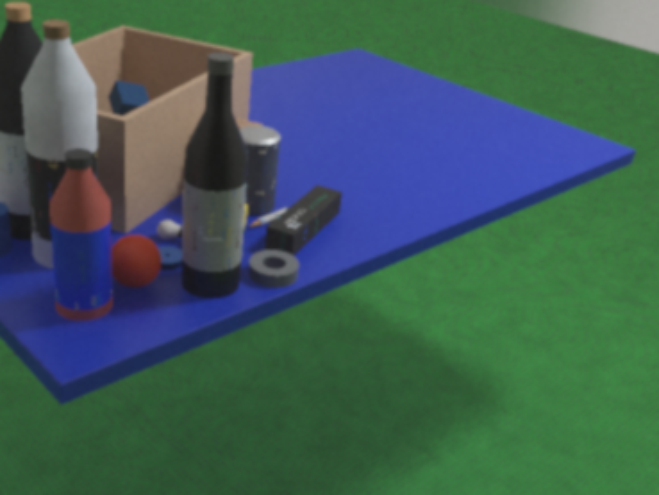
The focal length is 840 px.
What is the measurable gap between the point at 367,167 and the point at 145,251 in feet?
1.788

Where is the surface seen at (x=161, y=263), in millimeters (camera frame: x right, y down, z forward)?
(-222, 20, 1096)

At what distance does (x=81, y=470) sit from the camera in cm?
176.8

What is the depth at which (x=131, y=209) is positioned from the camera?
117.0 centimetres

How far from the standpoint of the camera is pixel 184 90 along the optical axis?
1.222m

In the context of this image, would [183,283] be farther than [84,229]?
Yes

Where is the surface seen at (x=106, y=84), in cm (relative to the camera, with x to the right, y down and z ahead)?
(-39.5, -28.9, 145.9)

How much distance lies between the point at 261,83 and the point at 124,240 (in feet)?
2.780

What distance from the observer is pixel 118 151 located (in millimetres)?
1116

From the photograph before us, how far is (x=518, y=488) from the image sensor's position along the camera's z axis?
74.42 inches

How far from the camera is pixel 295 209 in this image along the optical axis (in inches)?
47.68

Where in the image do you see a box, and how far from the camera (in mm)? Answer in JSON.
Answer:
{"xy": [302, 220], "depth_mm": 1185}

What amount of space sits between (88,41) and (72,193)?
556mm

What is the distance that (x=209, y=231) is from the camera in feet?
3.305

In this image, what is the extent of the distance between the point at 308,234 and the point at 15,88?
1.444ft

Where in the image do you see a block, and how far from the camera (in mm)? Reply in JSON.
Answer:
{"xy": [127, 97], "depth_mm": 1382}

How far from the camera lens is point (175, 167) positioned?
1261mm

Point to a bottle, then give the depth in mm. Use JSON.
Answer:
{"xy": [81, 242], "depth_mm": 931}
